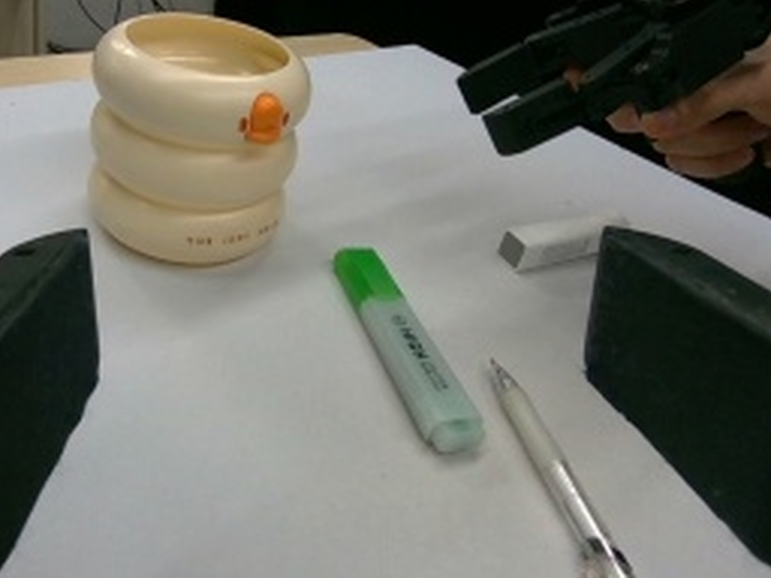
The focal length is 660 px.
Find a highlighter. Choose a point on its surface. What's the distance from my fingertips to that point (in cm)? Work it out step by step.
Where the fingertips would meet: pixel (347, 260), depth ≈ 11.4 cm
Highlighter: pixel (408, 344), depth ≈ 28.9 cm
Forward = object depth − fingertip depth = 28.9 − 11.4 = 17.5 cm
Right of the fingertips ≈ 4.2 cm
Down from the fingertips ≈ 4.9 cm
Straight-line distance = √(forward² + right² + down²) = √(17.5² + 4.2² + 4.9²) = 18.7 cm
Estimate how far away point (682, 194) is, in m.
0.52
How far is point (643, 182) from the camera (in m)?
0.53
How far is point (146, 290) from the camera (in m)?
0.30
